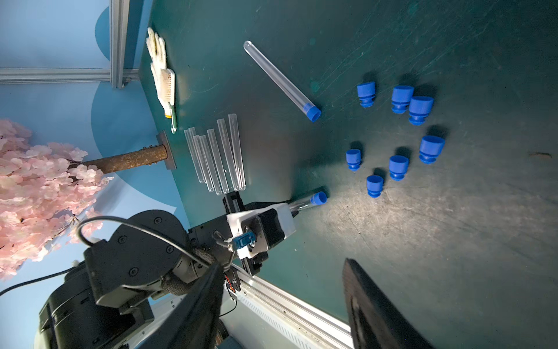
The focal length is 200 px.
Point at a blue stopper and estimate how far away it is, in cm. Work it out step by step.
Pixel: (433, 143)
Edges: (426, 163), (434, 136)
Size in the image = √((434 − 426)² + (163 − 136)²) = 28 px
True size ≈ 2.2 cm
Depth = focal length × true size ÷ size in the image = 200 × 2.2 ÷ 28 = 15.7 cm
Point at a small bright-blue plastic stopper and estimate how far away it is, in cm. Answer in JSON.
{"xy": [375, 181], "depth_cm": 20.4}
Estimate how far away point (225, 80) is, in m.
0.37
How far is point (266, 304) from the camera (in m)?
0.48
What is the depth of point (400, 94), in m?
0.17
